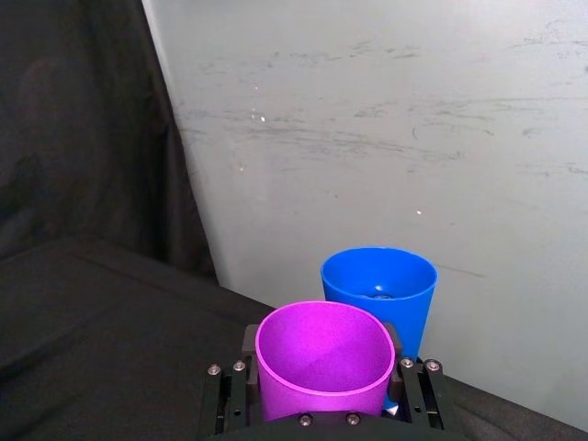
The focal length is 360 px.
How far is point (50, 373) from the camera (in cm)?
39.8
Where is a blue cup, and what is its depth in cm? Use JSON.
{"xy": [389, 282], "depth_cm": 22.9}
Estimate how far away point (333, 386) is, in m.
0.166
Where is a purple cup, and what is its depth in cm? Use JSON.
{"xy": [325, 353], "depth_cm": 16.5}
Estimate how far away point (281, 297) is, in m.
0.920
